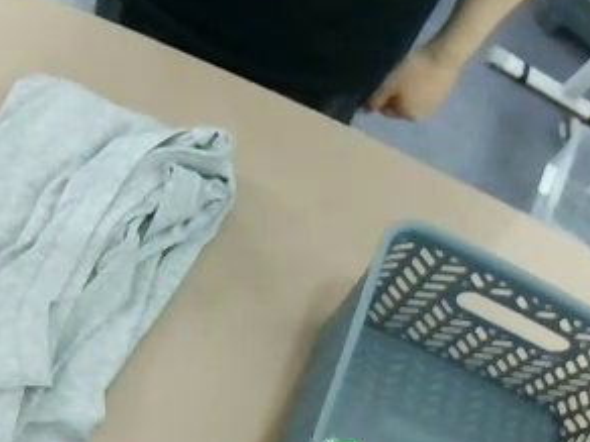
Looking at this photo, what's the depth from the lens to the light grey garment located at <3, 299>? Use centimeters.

40.5 centimeters

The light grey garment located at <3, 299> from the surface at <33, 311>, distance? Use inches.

0.8 inches

